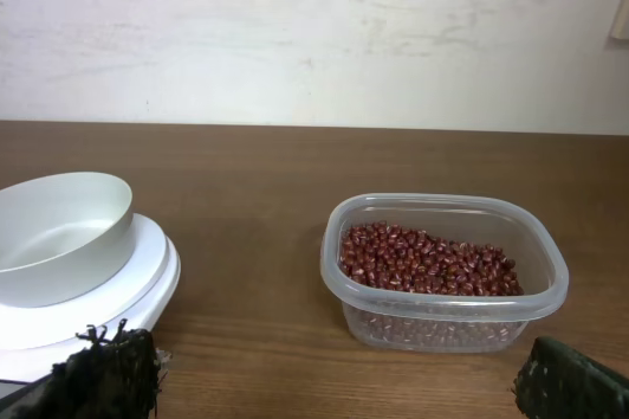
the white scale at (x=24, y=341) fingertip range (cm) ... 27
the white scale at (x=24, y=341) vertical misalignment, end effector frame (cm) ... 11 down
